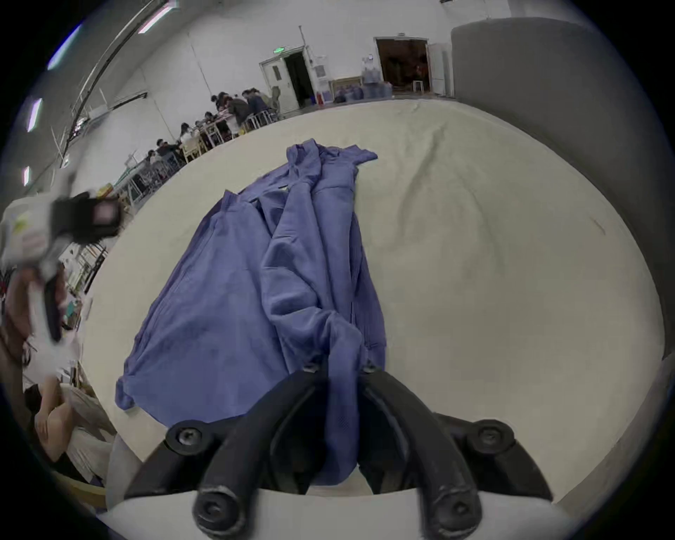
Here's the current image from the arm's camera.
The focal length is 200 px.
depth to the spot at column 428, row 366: 127 millimetres
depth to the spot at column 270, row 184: 342 millimetres
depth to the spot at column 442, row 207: 222 millimetres
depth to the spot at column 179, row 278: 250 millimetres
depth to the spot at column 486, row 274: 157 millimetres
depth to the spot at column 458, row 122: 451 millimetres
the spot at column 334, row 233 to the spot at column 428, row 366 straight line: 156 millimetres
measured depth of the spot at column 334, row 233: 213 millimetres
